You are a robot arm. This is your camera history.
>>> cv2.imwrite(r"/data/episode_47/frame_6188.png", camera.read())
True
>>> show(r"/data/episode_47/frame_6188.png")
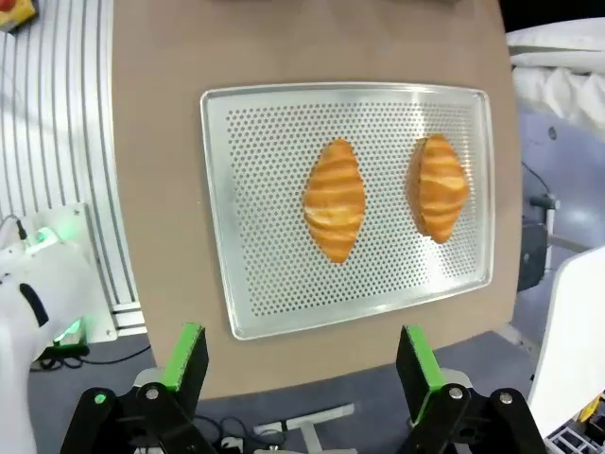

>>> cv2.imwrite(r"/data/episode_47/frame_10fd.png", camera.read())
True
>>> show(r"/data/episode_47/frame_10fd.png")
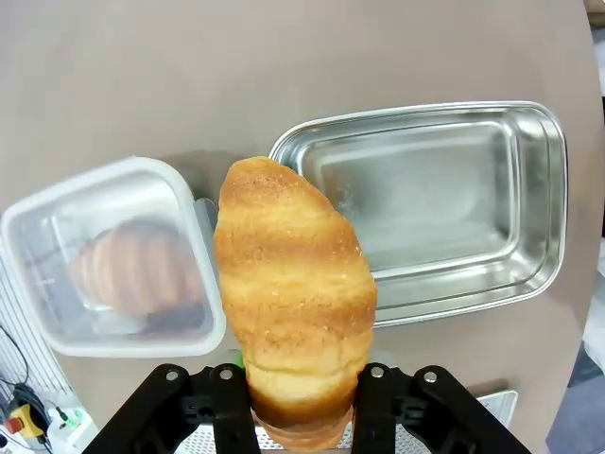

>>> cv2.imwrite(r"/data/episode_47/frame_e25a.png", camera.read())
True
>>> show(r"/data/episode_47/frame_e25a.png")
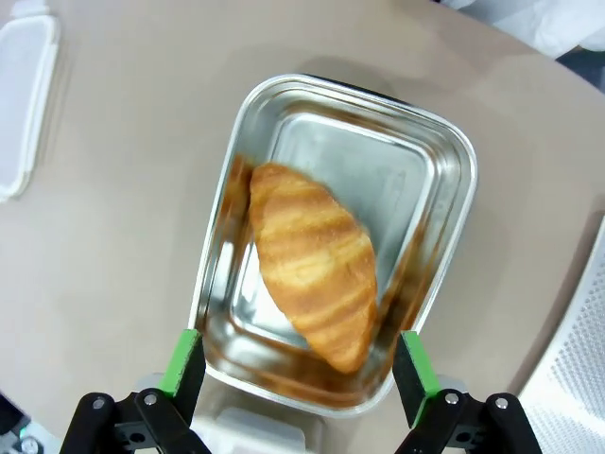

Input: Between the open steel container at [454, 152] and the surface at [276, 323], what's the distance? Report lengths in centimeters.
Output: 16.6 cm
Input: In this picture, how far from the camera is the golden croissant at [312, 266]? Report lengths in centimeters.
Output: 18.3 cm
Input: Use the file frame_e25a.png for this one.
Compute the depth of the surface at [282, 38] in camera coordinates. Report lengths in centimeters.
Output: 20.1 cm
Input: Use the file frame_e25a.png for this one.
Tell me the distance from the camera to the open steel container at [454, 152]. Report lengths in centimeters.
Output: 16.6 cm
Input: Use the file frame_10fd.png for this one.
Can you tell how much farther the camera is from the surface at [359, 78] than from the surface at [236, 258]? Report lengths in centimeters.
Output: 11.5 cm
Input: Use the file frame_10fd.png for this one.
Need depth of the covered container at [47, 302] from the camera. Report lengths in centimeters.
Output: 23.6 cm
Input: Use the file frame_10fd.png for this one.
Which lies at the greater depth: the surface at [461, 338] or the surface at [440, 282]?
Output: the surface at [461, 338]
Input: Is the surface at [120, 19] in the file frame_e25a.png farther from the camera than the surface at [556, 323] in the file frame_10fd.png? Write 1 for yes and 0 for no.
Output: 0
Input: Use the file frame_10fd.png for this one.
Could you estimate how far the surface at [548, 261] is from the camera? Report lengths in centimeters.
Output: 19.1 cm
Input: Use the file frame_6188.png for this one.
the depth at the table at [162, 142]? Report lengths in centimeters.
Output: 36.9 cm
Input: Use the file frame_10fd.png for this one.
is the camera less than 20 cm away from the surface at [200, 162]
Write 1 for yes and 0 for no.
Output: 0
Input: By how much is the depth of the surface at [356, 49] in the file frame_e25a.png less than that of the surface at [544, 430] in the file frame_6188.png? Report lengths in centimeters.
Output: 49.9 cm
